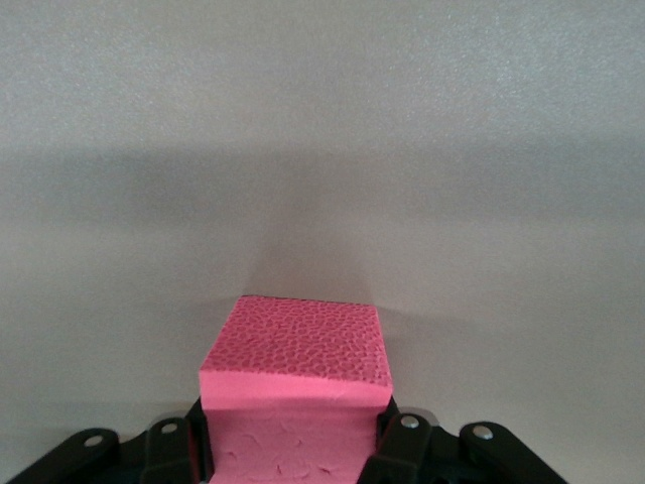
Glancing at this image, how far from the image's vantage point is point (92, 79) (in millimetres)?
148

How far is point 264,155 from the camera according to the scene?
153 mm

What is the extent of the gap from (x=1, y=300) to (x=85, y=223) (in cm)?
5.9

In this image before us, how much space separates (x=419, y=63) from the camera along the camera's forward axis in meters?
0.142

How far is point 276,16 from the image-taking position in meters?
0.139

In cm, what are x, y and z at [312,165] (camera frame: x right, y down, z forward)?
(-0.5, -3.1, 15.4)

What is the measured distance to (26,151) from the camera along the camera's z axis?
0.157 meters

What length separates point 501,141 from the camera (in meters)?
0.150

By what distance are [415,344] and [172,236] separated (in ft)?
0.382

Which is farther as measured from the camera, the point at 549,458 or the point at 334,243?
the point at 549,458

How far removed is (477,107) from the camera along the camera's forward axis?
14.6cm

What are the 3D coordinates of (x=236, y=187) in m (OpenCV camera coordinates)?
(-0.036, -0.023, 0.157)

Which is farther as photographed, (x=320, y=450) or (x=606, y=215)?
(x=606, y=215)

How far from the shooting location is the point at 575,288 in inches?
6.53

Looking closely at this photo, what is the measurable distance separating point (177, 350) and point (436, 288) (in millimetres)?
121

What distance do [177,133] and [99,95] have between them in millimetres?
33

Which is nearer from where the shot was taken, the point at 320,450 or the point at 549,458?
the point at 320,450

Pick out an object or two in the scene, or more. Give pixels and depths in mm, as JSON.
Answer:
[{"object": "red block", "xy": [294, 388], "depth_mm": 118}]
